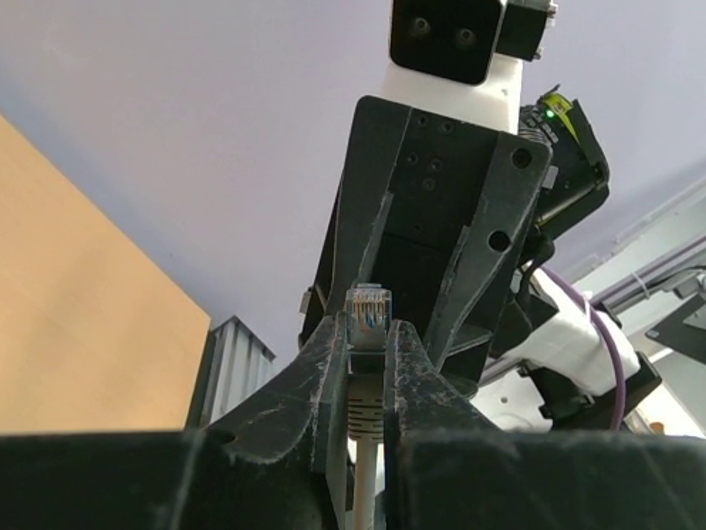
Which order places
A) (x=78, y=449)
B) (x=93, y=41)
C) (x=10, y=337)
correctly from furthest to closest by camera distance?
(x=93, y=41)
(x=10, y=337)
(x=78, y=449)

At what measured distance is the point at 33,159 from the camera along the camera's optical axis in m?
0.613

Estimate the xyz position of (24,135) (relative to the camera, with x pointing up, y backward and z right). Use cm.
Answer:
(14.3, -63.8, -36.2)

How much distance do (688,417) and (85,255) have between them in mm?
2646

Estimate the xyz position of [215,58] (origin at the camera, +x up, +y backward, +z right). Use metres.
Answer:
(0.228, -0.625, -0.151)

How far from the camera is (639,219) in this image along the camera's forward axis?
0.847 meters

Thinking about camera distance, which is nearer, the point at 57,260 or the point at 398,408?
the point at 398,408

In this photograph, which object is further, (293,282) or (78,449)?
(293,282)

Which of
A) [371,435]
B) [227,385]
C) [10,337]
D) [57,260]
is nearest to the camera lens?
[371,435]

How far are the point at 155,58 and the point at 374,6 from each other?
246 millimetres

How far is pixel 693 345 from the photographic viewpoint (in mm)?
750

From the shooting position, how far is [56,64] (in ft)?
1.999

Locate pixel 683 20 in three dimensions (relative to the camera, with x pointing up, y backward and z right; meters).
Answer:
(0.315, -0.683, 0.427)

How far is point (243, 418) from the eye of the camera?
0.082 meters

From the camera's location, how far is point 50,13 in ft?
1.925

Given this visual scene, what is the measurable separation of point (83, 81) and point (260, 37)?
198 mm

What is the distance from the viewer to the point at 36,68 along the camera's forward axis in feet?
1.998

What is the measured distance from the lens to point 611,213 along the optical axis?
831mm

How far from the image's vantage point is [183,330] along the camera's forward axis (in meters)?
0.680

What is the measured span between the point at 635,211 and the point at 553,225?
62.2 cm

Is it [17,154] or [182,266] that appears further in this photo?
[182,266]

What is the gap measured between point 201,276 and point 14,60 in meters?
0.315

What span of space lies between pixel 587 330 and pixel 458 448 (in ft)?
1.405
